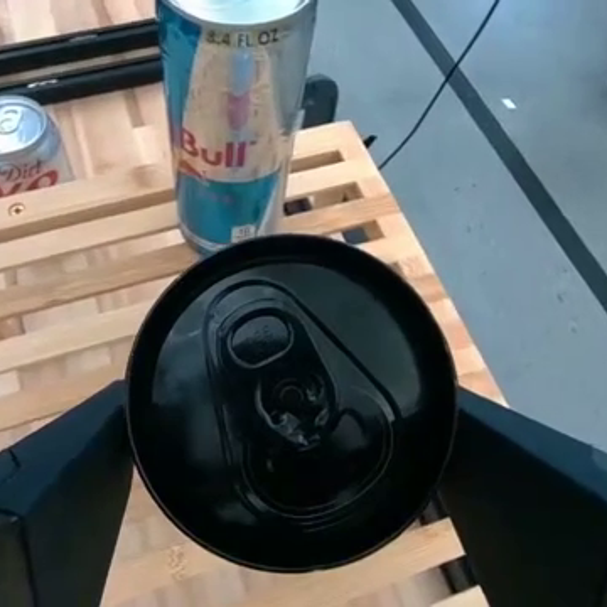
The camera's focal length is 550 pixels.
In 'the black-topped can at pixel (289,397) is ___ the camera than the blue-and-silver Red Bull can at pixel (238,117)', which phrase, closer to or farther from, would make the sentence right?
closer to
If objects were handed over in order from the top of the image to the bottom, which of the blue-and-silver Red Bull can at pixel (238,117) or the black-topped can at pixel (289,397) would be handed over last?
the black-topped can
